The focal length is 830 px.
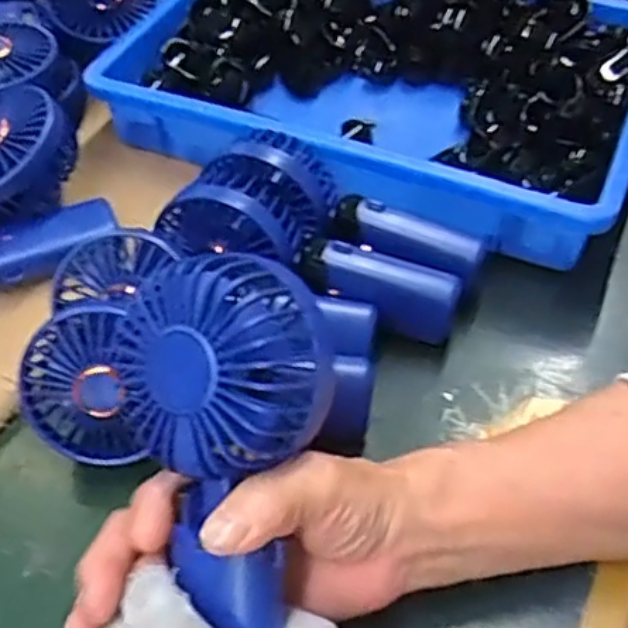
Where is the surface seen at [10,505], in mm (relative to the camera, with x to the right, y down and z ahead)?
(-165, 104, 451)

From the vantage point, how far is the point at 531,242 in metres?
0.52

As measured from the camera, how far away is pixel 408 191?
1.712 ft

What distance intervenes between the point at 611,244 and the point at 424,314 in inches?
5.52

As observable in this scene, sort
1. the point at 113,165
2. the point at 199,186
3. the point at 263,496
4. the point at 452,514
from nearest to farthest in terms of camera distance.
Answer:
1. the point at 263,496
2. the point at 452,514
3. the point at 199,186
4. the point at 113,165

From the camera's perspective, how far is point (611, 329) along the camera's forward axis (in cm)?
49.9

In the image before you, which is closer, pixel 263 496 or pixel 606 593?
pixel 263 496

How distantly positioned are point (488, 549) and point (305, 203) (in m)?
0.23

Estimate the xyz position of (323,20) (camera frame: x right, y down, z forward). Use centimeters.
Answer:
(0.7, -22.6, 63.3)

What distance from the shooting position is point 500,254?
53.6 cm

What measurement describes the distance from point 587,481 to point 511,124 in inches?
11.54

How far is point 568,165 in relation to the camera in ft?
1.75

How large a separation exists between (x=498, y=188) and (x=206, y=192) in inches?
6.75

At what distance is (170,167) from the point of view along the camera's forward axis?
1.994 ft

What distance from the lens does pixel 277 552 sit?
32.2 cm

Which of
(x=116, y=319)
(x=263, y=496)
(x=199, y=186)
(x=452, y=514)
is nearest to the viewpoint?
(x=263, y=496)

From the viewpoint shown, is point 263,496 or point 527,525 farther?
point 527,525

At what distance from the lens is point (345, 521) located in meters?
0.33

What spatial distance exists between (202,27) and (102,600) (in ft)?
1.50

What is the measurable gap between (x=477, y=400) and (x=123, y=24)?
1.301 feet

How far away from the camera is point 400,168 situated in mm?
511

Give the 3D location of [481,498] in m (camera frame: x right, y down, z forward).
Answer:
(0.073, 0.080, 0.373)

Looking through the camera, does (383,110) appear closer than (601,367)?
No
